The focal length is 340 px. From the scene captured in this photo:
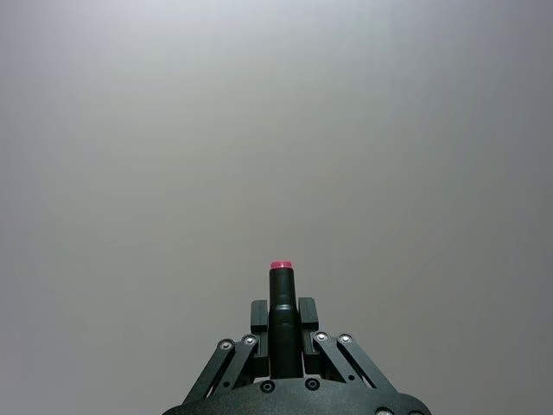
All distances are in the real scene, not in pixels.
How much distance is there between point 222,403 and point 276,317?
54mm

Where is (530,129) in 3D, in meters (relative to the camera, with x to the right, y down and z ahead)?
(0.216, -0.066, 0.283)

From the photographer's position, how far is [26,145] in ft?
1.727

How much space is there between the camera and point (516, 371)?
0.280m

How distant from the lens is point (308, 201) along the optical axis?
356 mm

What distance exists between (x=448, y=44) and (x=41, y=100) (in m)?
0.561

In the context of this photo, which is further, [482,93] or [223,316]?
[223,316]

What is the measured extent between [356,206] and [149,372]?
0.320m

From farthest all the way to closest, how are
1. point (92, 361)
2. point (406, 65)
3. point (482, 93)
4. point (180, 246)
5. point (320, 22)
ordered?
point (92, 361) → point (180, 246) → point (320, 22) → point (406, 65) → point (482, 93)

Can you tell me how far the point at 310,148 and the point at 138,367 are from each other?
1.116 feet

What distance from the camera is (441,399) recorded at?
29.9 cm

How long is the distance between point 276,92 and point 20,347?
1.696 feet

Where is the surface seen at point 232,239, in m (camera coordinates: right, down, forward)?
(-0.047, 0.036, 0.386)

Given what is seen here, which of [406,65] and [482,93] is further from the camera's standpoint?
[406,65]

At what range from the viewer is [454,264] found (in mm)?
301

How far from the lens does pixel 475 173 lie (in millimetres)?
298

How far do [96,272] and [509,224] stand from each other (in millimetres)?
477

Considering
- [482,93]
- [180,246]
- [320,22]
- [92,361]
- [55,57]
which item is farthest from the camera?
[55,57]

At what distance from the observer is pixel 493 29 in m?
0.297

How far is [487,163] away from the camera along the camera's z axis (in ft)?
0.965

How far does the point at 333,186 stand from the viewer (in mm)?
346

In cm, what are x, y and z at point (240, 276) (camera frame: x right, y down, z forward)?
(-3.7, 7.6, 38.0)

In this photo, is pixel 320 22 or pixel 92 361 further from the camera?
pixel 92 361
